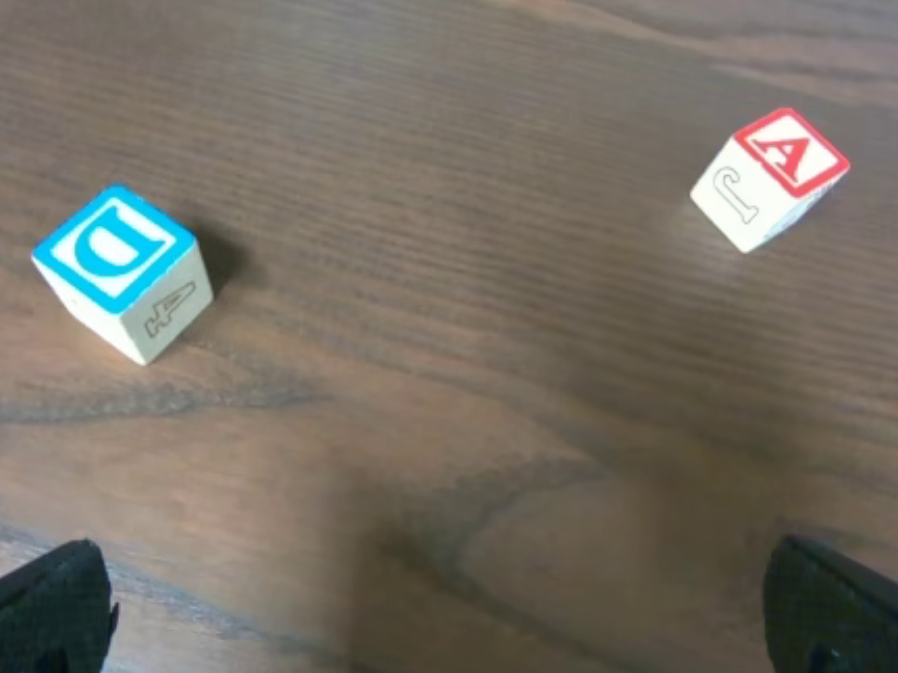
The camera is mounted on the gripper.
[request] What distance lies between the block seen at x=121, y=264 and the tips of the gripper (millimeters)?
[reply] 117 mm.
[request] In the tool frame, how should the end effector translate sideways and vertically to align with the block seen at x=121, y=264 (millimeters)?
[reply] 76 mm to the left, 21 mm up.
